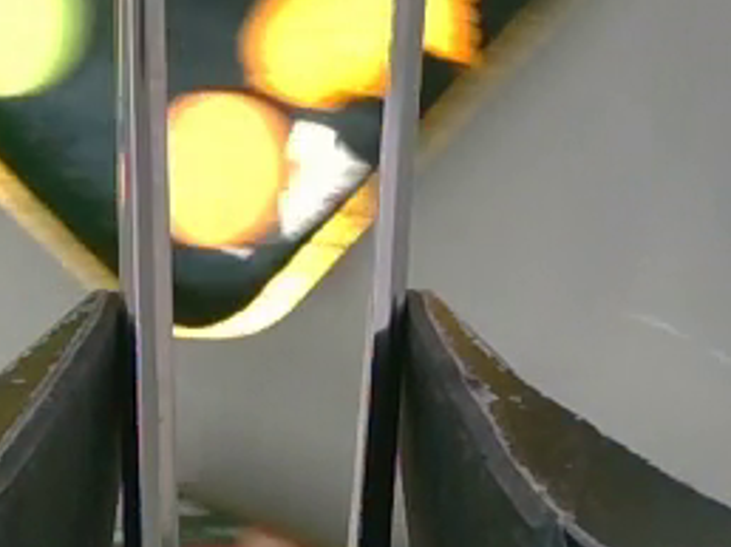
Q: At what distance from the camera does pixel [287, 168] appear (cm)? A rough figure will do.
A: 30 cm
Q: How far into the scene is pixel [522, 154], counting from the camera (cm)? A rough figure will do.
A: 30 cm
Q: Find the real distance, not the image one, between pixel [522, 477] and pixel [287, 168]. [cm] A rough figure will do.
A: 22 cm
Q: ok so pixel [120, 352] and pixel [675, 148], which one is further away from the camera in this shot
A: pixel [675, 148]
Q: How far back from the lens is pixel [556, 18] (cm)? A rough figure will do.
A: 30 cm
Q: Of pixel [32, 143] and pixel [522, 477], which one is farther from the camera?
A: pixel [32, 143]
